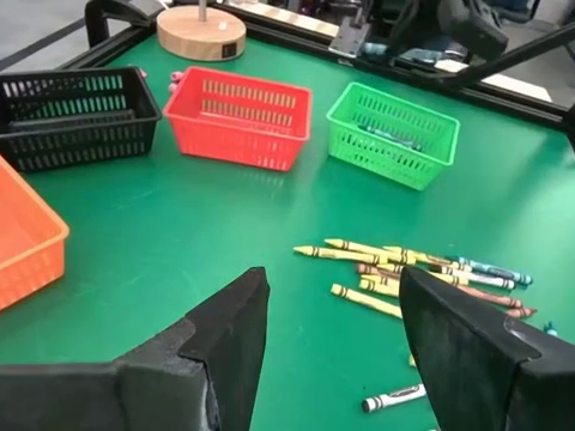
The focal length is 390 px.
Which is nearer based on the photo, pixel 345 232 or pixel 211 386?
pixel 211 386

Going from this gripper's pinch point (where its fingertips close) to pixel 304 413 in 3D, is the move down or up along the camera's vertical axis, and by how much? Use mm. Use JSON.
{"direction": "down", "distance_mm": 120}

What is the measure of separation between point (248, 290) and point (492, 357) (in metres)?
0.051

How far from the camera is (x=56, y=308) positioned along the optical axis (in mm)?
297

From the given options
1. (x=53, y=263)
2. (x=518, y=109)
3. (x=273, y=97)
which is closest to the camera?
(x=53, y=263)

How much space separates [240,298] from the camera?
0.084m

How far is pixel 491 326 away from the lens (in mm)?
68

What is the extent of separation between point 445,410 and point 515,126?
68.6 cm

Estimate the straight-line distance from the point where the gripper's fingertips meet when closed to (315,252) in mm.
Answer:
265

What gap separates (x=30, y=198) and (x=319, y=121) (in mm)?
362

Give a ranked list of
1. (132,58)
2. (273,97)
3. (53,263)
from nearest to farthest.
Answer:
(53,263) < (273,97) < (132,58)

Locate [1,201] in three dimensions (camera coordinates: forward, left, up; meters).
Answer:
(0.348, 0.253, 0.012)

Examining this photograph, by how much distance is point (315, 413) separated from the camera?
274 millimetres

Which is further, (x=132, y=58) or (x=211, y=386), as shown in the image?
(x=132, y=58)

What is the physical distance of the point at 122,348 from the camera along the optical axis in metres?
0.283

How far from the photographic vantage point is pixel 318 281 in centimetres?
35.5

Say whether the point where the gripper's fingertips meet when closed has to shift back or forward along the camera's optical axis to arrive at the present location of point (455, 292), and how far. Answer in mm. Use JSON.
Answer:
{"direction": "back", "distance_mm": 23}

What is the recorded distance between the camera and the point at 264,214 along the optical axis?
40.2 centimetres

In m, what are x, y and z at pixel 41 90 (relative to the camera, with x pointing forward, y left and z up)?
(0.419, 0.262, 0.134)

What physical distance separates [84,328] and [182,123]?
0.215 m

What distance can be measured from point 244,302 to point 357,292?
280mm

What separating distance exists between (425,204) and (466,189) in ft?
0.248

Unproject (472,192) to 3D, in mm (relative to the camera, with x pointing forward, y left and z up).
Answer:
(493, -239, 30)

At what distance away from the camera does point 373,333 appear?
1.074 feet

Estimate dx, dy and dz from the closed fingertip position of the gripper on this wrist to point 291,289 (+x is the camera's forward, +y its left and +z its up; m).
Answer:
(0.235, 0.009, -0.045)

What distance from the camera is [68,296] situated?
30.5 cm

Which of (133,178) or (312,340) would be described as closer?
(312,340)
